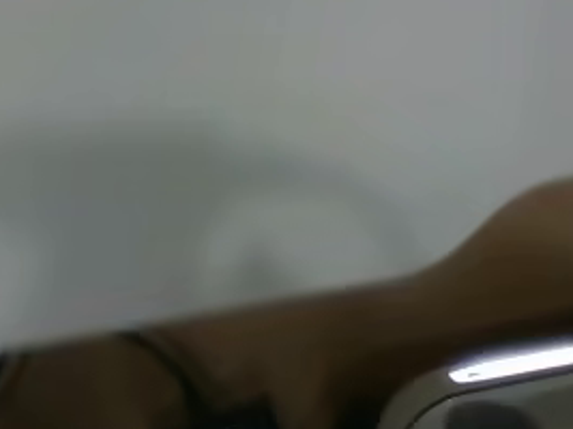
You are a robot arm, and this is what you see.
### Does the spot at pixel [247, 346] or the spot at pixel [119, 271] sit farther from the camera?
The spot at pixel [247, 346]

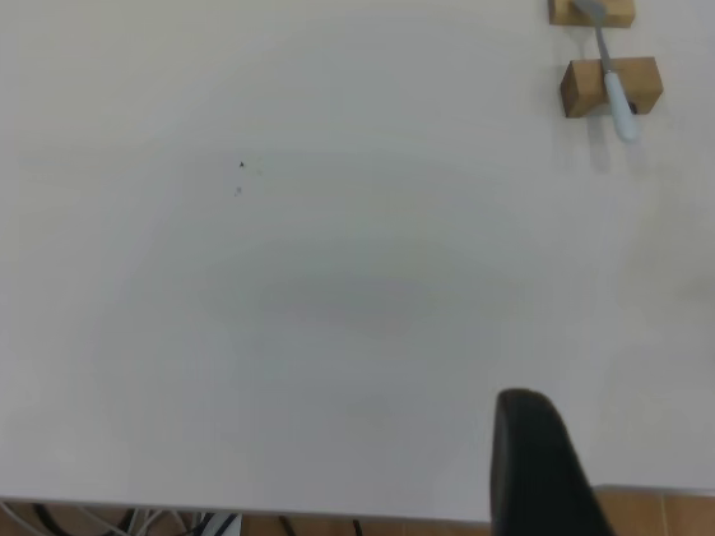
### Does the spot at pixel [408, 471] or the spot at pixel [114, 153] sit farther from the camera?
The spot at pixel [114, 153]

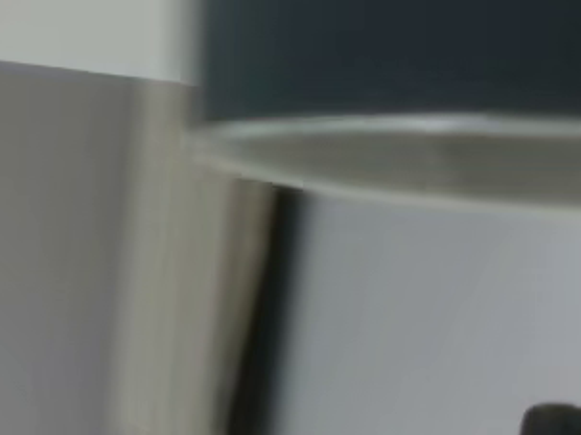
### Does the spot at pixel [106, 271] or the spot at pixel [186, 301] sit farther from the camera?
The spot at pixel [106, 271]

